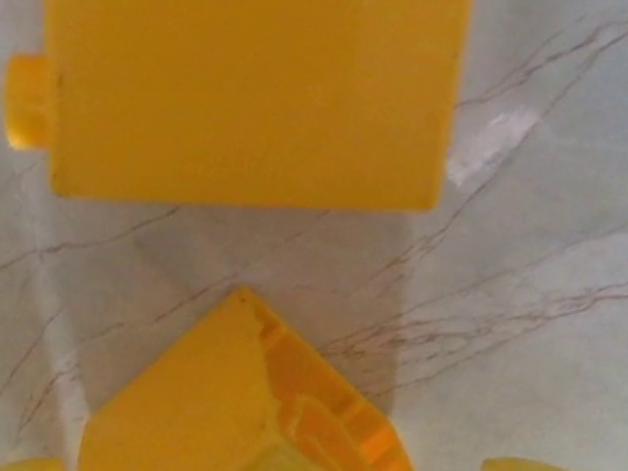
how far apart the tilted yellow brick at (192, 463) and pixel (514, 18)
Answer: Approx. 2.4 inches.
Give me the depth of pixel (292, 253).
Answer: Approx. 3.4 inches.
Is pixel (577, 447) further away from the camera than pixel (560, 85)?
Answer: Yes.
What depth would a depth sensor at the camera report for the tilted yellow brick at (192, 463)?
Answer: Approx. 2.5 inches.
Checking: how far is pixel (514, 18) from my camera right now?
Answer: Approx. 3.2 inches.
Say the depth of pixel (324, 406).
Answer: Approx. 3.0 inches.
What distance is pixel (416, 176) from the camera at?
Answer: Approx. 2.7 inches.
